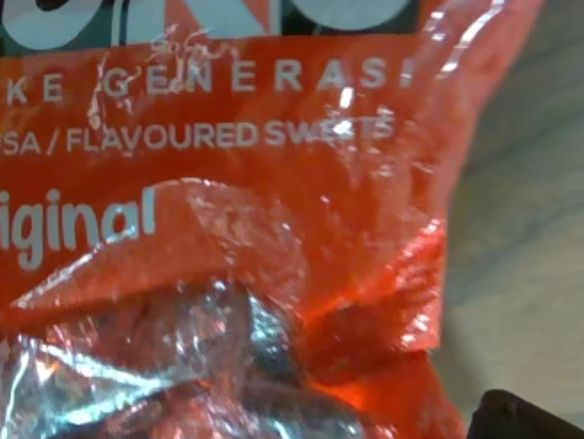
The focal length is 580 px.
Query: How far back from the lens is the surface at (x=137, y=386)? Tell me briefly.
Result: Approximately 79 millimeters.
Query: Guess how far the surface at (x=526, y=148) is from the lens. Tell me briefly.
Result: Estimated at 110 millimeters.
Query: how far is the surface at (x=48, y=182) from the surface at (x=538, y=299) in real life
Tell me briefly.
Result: roughly 98 millimeters
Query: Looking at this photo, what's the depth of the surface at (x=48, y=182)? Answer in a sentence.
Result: It's roughly 71 millimeters from the lens.
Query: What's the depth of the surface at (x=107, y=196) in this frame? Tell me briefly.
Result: Estimated at 73 millimeters.
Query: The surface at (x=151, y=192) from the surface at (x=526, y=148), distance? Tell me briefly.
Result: Around 70 millimeters.
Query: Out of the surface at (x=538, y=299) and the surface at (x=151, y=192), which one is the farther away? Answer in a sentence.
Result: The surface at (x=538, y=299) is farther.
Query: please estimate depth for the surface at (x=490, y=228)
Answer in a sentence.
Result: It's about 116 millimeters away.
